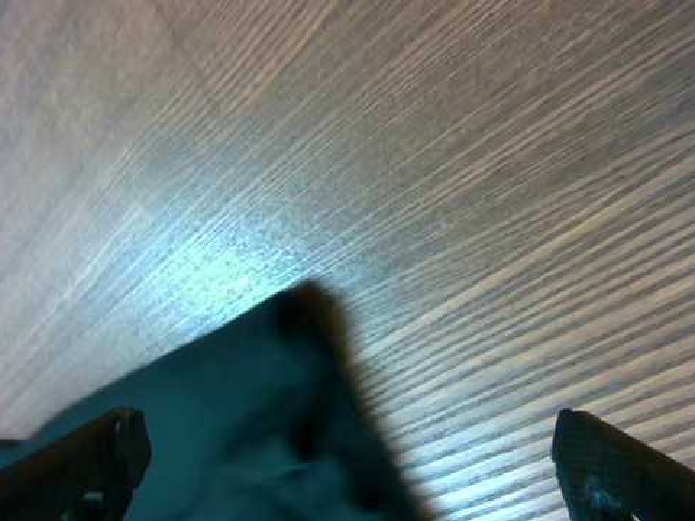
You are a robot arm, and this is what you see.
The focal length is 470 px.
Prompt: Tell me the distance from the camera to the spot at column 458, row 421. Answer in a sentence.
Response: It's roughly 20.0cm from the lens.

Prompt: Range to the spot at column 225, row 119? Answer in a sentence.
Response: The depth is 21.7cm.

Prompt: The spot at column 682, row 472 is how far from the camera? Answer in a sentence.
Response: It's roughly 6.6cm from the lens.

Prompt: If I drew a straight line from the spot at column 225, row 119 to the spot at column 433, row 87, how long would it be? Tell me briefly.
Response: Just about 9.9cm.

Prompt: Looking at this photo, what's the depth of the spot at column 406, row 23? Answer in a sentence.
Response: It's about 17.3cm away.

